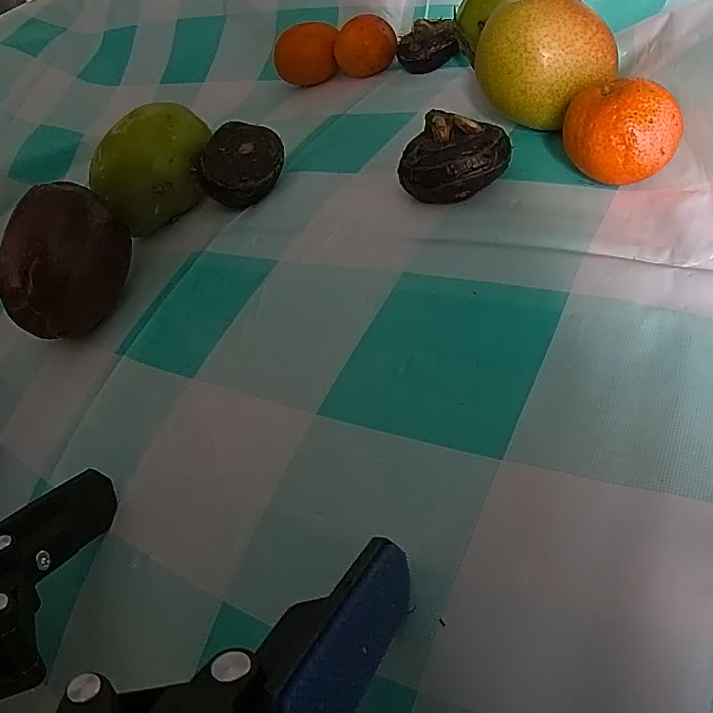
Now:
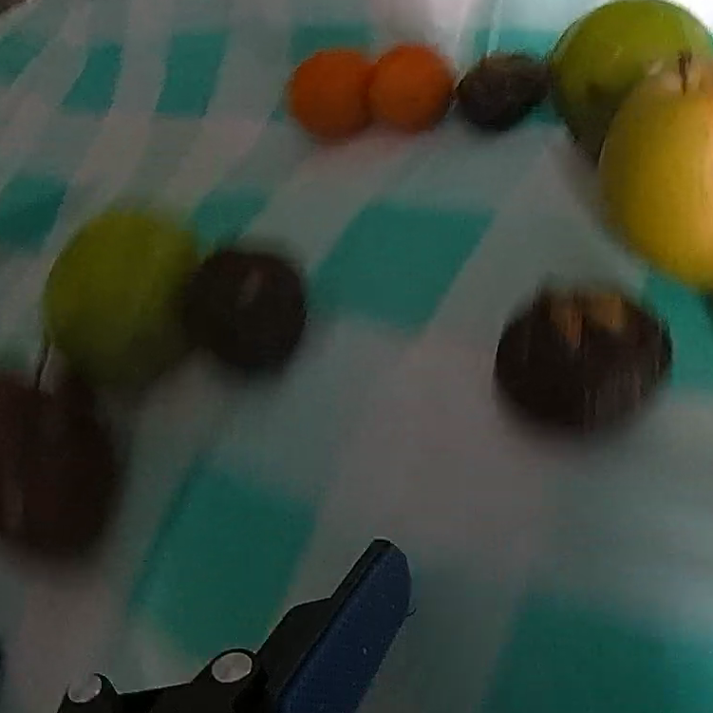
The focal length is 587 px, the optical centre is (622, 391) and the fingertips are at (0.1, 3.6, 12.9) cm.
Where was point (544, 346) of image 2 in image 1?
[427, 144]
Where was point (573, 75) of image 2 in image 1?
[469, 20]
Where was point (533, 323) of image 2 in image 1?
[421, 137]
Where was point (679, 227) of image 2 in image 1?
[514, 81]
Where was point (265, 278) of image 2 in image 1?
[258, 142]
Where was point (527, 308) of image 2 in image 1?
[420, 132]
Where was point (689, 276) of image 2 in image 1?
[530, 118]
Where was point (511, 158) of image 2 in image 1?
[432, 84]
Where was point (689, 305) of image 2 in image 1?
[534, 138]
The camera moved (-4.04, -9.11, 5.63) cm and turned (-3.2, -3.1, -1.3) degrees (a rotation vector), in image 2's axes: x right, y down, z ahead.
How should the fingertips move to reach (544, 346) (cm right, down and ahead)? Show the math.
In image 1: (427, 144)
Lens distortion: too large to triangulate
Depth by eye ≈ 13.3 cm
Right of the camera = (x - centre x) × depth / focal length = (544 - 622) × 13.3 / 587 = -1.8 cm
Down from the camera = (y - centre y) × depth / focal length = (346 - 391) × 13.3 / 587 = -1.0 cm
Offset = (right, down, depth) - fingertips = (-1.8, -1.0, 13.3) - (0.1, 3.6, 12.9) = (-1.9, -4.6, 0.4) cm
Between the fingers? no
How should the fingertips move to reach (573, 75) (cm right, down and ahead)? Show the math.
In image 1: (469, 20)
Lens distortion: too large to triangulate
Depth by eye ≈ 17.1 cm
Right of the camera ≈ -1.6 cm
Down from the camera ≈ -10.3 cm
Offset = (right, down, depth) - fingertips = (-1.6, -10.3, 17.1) - (0.1, 3.6, 12.9) = (-1.7, -13.9, 4.2) cm
Between the fingers? no
